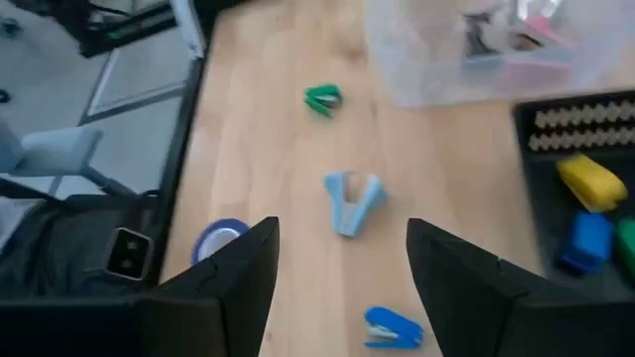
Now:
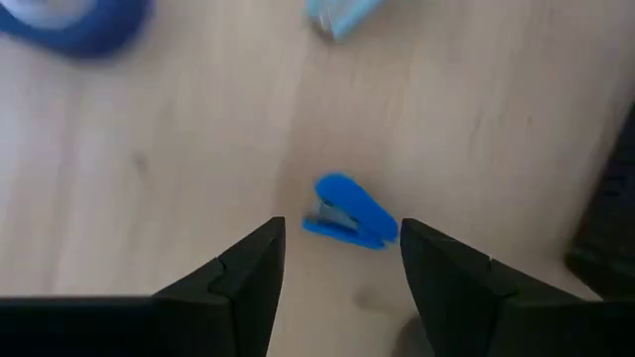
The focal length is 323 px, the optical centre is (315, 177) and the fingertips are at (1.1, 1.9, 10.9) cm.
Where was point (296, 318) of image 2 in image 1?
out of view
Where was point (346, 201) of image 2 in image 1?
[386, 321]
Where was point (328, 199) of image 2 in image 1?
[375, 322]
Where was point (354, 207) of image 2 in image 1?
[392, 323]
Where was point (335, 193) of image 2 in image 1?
[378, 318]
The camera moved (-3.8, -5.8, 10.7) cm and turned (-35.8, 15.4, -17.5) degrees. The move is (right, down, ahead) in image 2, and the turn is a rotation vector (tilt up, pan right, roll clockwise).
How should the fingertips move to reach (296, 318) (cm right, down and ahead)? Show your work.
Same point in image 1: out of view, so can't triangulate
Depth ≈ 15.2 cm
Right of the camera = (x - centre x) · depth / focal length = (296 - 315) · 15.2 / 323 = -0.9 cm
Down from the camera = (y - centre y) · depth / focal length = (318 - 177) · 15.2 / 323 = 6.6 cm
From the fingertips = (right, down, depth) - fingertips = (-0.9, 6.6, 15.2) - (1.1, 1.9, 10.9) = (-2.0, 4.7, 4.3) cm
Is that point where the fingertips would close? no
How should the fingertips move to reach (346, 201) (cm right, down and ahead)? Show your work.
Same point in image 1: (386, 321)
Lens distortion: small
Without the rotation = (386, 321) rotated by (35.8, -15.4, 17.5) degrees = (282, 111)
Disparity in y = 111 - 201 = -90 px
Pixels from centre = 111 - 177 = -66 px
Depth = (focal length · move down - pixels from centre · move ahead) / disparity = (323 · (-5.8) - (-66) · 10.7) / (-90) = (-1873.4 - (-706.2)) / (-90) = -1167.2 / (-90) = 13.0 cm
Right of the camera = (x - centre x) · depth / focal length = (346 - 315) · 13.0 / 323 = 1.2 cm
Down from the camera = (y - centre y) · depth / focal length = (201 - 177) · 13.0 / 323 = 1.0 cm
From the fingertips = (right, down, depth) - fingertips = (1.2, 1.0, 13.0) - (1.1, 1.9, 10.9) = (0.1, -0.9, 2.1) cm
Is that point where the fingertips would close? no
